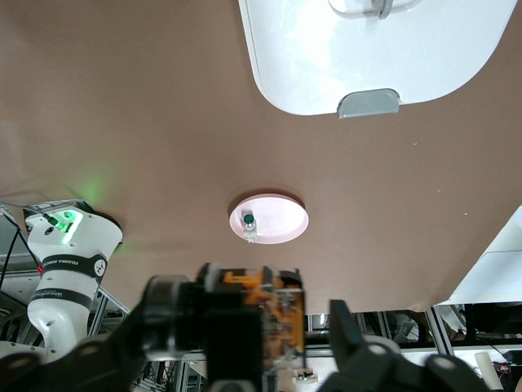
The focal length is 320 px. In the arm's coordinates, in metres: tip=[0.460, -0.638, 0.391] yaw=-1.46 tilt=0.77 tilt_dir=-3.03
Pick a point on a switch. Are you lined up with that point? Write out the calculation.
Switch: at (282, 314)
Going straight down, the gripper lands at: (251, 23)
Gap right in the picture ≈ 0.019 m
Gap up in the picture ≈ 0.031 m, after correcting for the viewing angle (in raw pixels, the point is below the landing spot)
Picture right, in the arm's axes = (cos(yaw), sin(yaw)) = (cos(-1.46), sin(-1.46)) = (0.111, -0.994)
Picture up, in the arm's axes = (-sin(yaw), cos(yaw)) = (0.994, 0.111)
Move = gap right · picture right + gap up · picture up = 0.019 · (0.111, -0.994) + 0.031 · (0.994, 0.111) = (0.033, -0.015) m
Goal = tip + move = (0.460, -0.638) + (0.033, -0.015) = (0.493, -0.653) m
Distance to move = √(0.033² + (-0.015)²) = 0.036 m
Lined up (within 0.02 m)? 0.036 ≥ 0.02, so no
